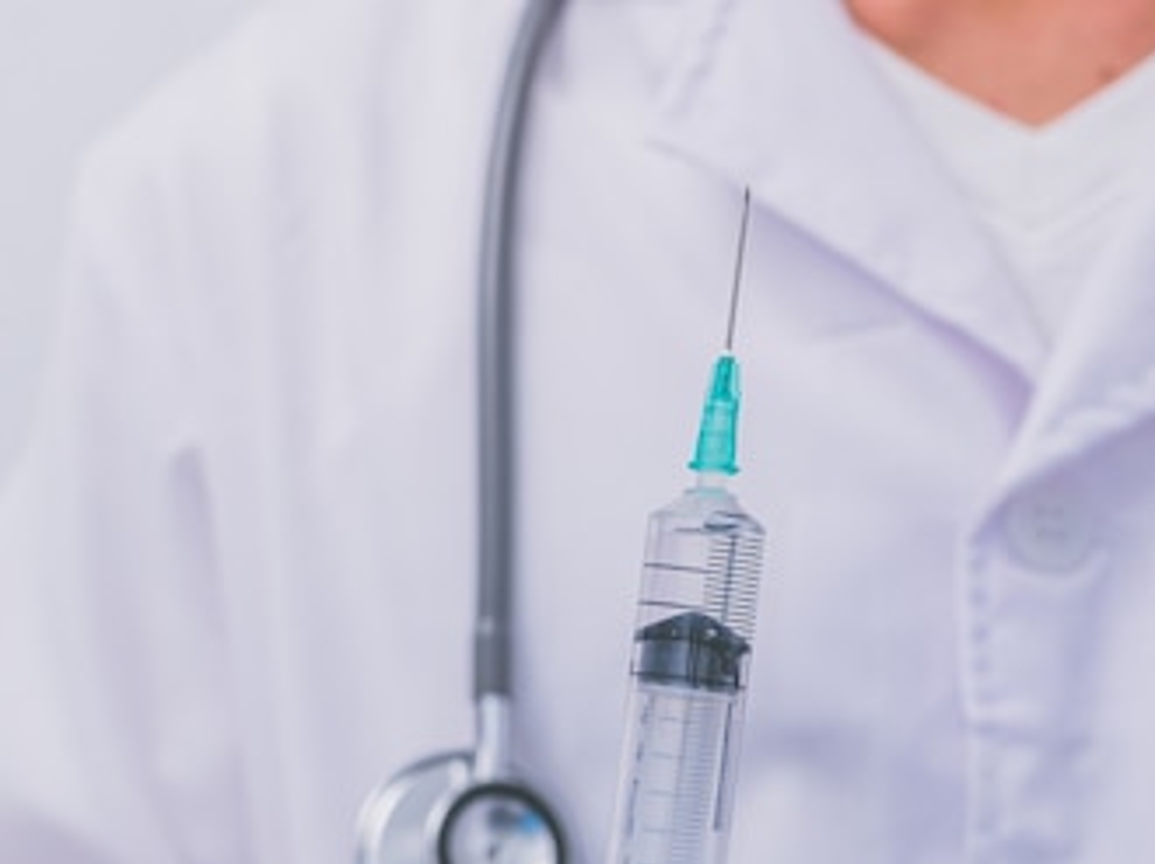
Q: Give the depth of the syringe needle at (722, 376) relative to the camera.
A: approximately 61.5 centimeters
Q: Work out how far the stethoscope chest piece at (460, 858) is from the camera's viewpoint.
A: approximately 75.4 centimeters
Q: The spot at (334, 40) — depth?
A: approximately 84.8 centimeters
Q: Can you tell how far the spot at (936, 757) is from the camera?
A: approximately 76.3 centimeters
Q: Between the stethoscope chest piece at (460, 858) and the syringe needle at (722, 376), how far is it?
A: approximately 17.7 centimeters
